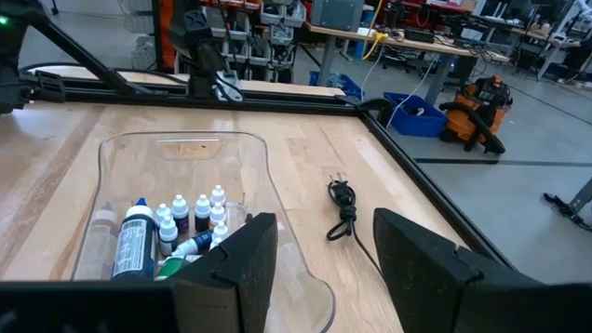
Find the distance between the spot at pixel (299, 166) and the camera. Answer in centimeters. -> I'd estimate 50 cm.
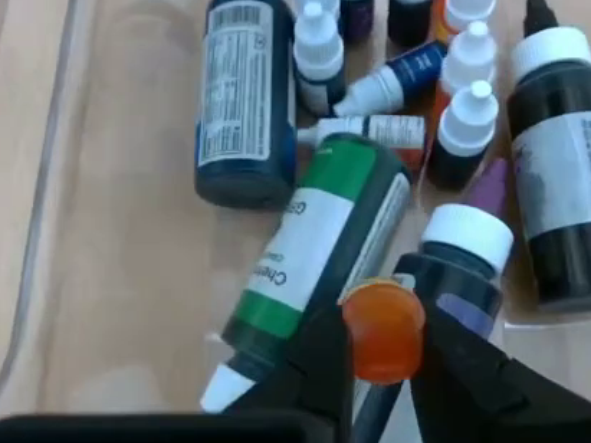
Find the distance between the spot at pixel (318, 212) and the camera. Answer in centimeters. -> I'd estimate 13 cm.
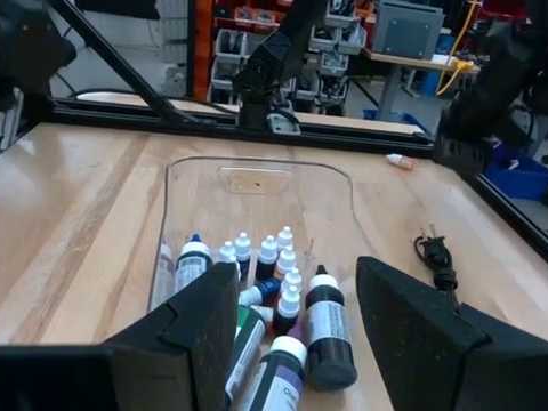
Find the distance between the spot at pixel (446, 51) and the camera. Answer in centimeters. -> I'd estimate 225 cm.
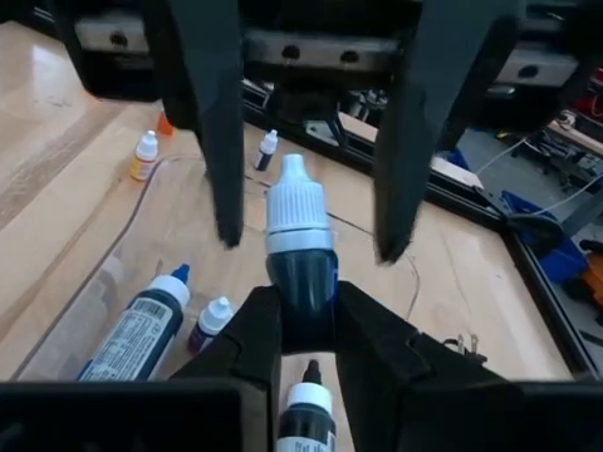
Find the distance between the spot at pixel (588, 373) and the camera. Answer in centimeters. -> I'd estimate 42 cm.
